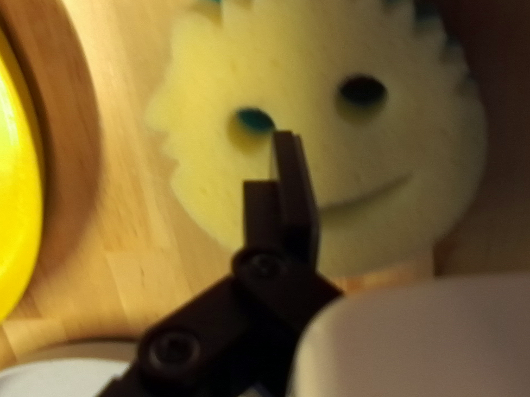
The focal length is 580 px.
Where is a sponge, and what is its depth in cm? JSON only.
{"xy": [314, 57], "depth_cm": 16.1}
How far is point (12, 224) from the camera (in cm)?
25.6
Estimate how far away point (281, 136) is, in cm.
13.7
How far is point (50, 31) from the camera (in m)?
0.215
